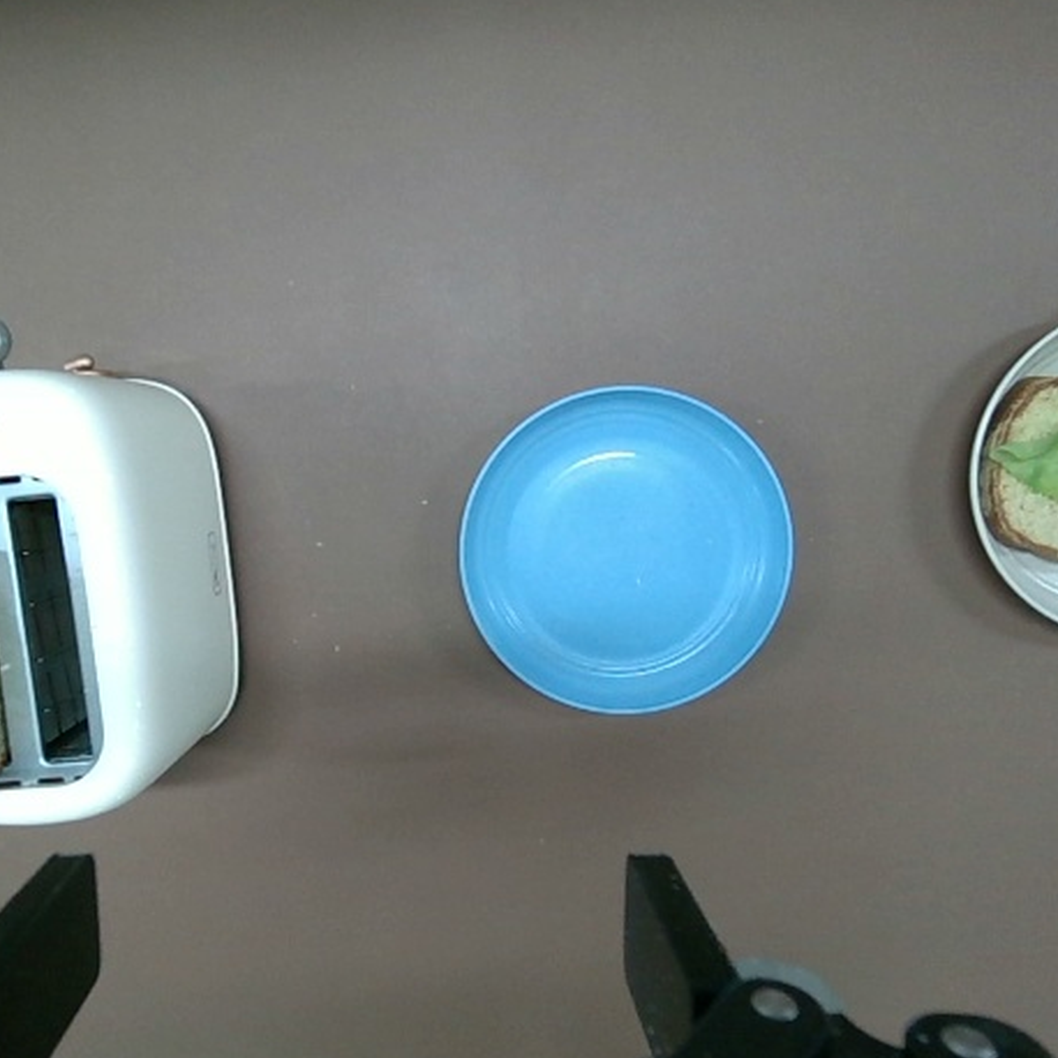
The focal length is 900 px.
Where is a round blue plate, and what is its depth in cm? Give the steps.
Location: (627, 534)
Opposite edges: (460, 549), (791, 549)
Size in the image = 791 − 460 = 331 px
Physical size ≈ 19.5 cm
Distance = focal length × physical size ÷ size in the image = 900 × 19.5 ÷ 331 = 53.0 cm
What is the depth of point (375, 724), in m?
0.579
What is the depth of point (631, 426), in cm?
53.9
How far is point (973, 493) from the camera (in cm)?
52.5
